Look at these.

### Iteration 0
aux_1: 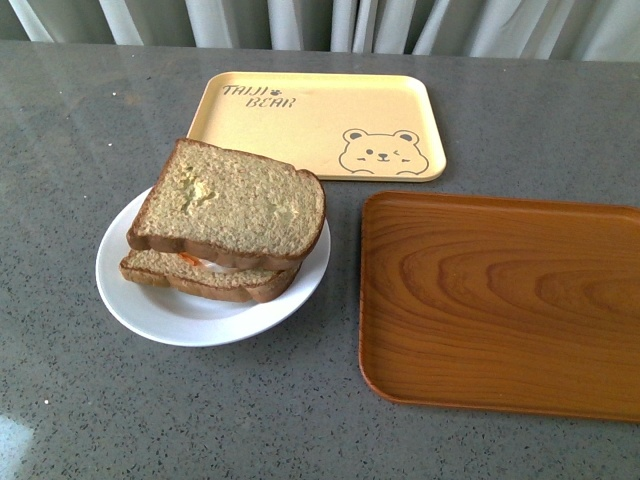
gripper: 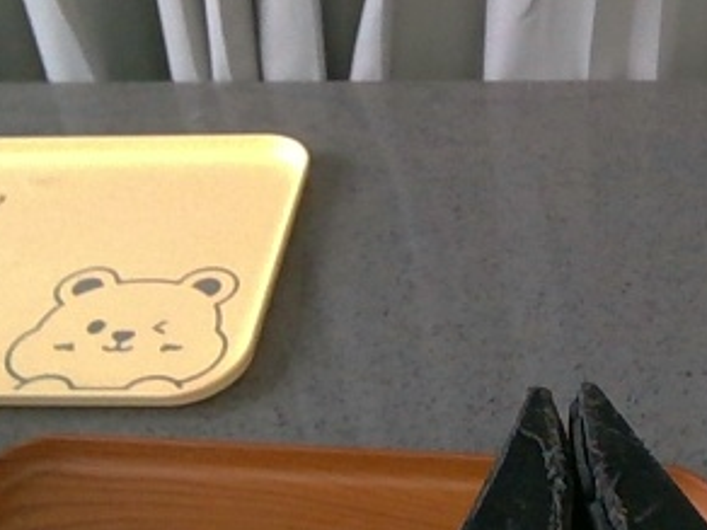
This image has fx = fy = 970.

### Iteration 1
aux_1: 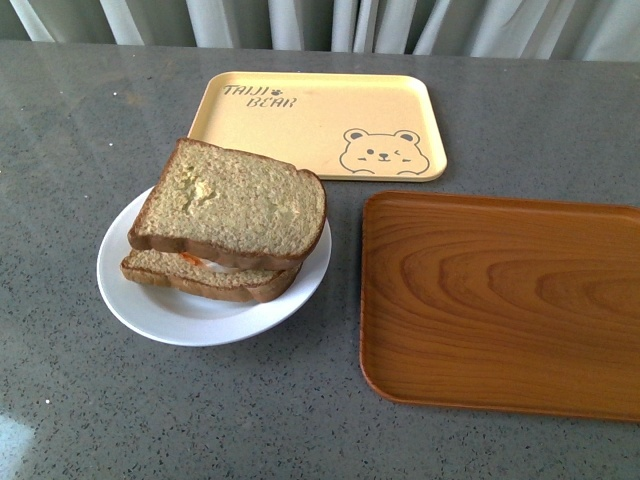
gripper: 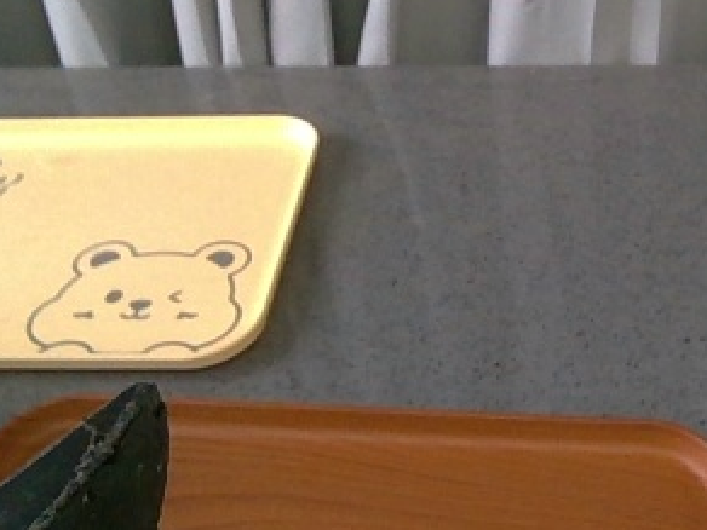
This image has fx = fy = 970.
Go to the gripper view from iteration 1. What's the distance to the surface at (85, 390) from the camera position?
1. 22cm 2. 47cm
2. 47cm
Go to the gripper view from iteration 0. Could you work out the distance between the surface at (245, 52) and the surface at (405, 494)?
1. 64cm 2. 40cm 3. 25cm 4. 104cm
2. 40cm
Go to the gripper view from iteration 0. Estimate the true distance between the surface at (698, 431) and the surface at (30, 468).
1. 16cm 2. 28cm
2. 28cm
